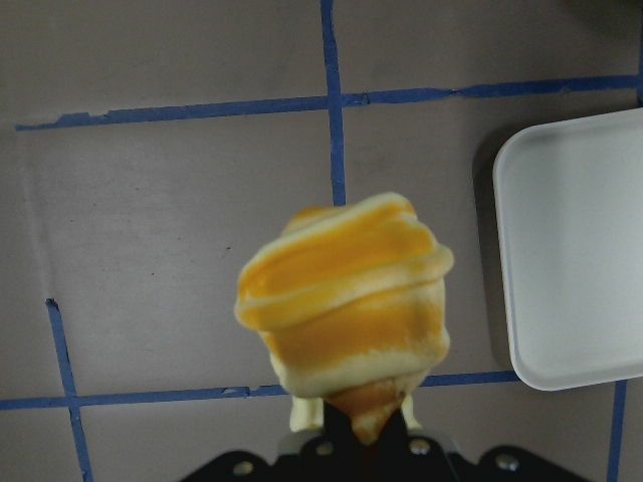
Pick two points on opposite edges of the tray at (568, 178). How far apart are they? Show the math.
Actual span ≈ 22.4 cm
Edges: (568, 121), (568, 388)
Span in pixels = 388 - 121 = 267 px
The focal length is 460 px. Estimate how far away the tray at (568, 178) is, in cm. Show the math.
Distance = focal length × actual span / span in pixels = 460 × 22.4 / 267 = 38.6 cm
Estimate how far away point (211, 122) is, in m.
0.359
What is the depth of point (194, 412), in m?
0.411
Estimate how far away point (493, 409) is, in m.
0.410
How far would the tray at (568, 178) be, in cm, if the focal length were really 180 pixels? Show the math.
Distance = focal length × actual span / span in pixels = 180 × 22.4 / 267 = 15.1 cm
